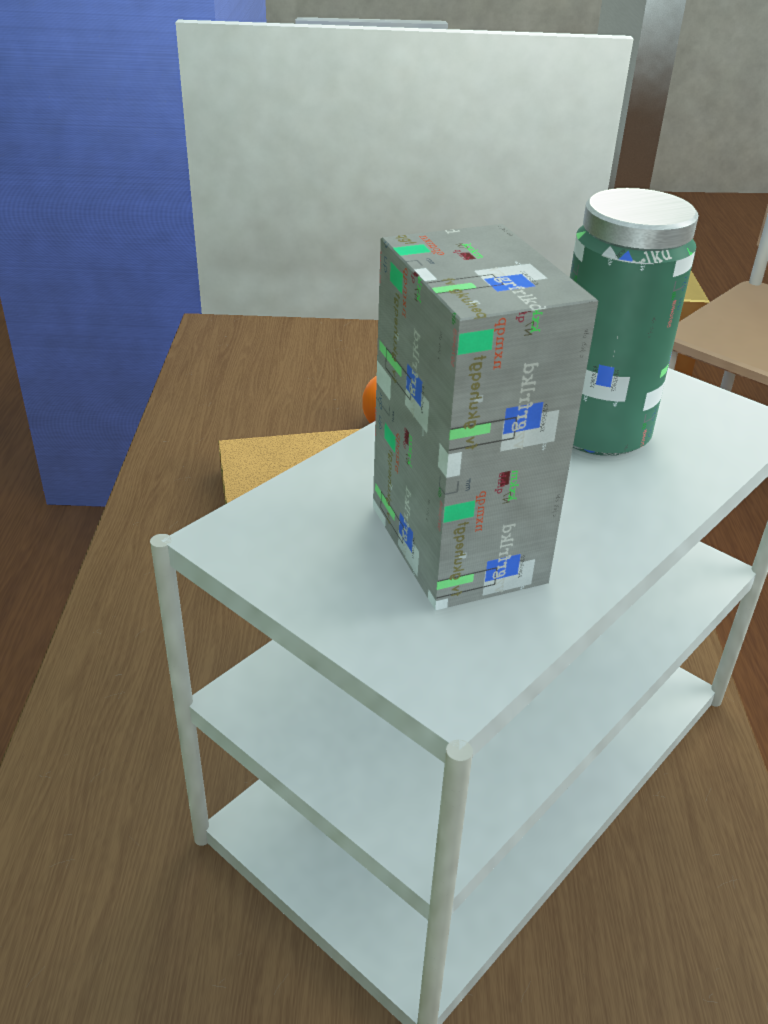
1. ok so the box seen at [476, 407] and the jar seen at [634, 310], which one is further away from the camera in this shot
Probably the jar.
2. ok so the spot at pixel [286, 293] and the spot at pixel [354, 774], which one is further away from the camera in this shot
Probably the spot at pixel [286, 293].
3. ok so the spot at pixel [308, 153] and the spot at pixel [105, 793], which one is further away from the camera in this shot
Probably the spot at pixel [308, 153].
